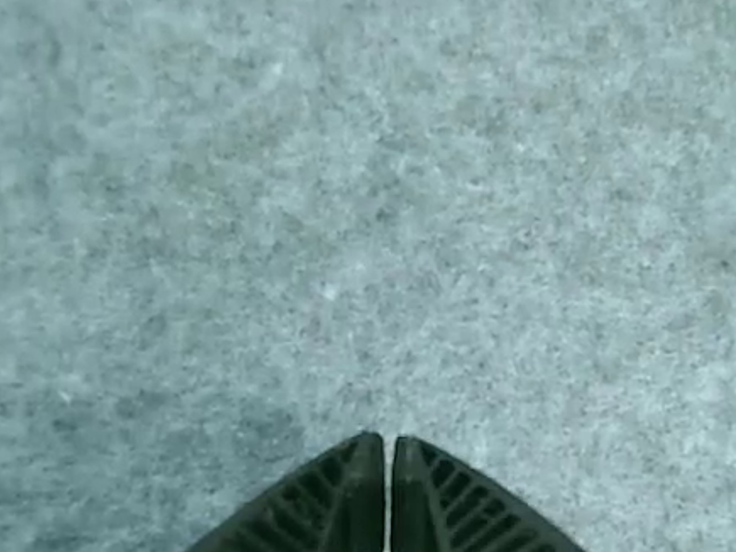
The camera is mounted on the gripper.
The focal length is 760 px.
Input: Which is nearer to the camera, would you say: point (469, 320) or point (491, 549)?
Output: point (491, 549)
Input: Is point (2, 383) less than 20 centimetres from the camera?
Output: yep
Input: Can you estimate how far point (428, 344) is from point (171, 95)?
Output: 7.4 centimetres
Input: Give the depth of point (171, 95) relative to the camera.
Output: 16.3 centimetres
Input: Work out how far point (296, 383) is from the camera's viewpoint.
Output: 15.2 centimetres
Input: Find the real distance, not the image one, between point (491, 549) and point (296, 383).
Output: 6.5 centimetres
Input: depth from camera for point (60, 95)
Output: 16.0 centimetres
Input: What's the camera depth reading for point (428, 344)?
Output: 15.7 centimetres
